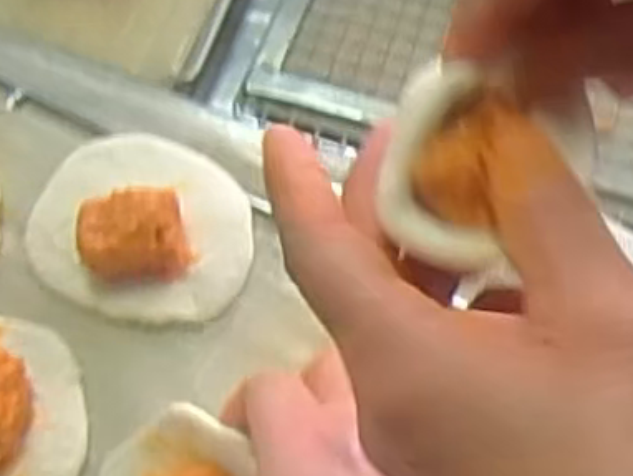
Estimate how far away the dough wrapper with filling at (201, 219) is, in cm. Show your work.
Edge pixels: (24, 229), (253, 228)
Actual size ~ 9.6 cm
Apparent size = sqrt((253 - 24)**2 + (229 - 228)**2) = 229 px
Focal length ~ 1020 px
Depth = focal length * actual size / apparent size = 1020 * 9.6 / 229 = 42.8 cm
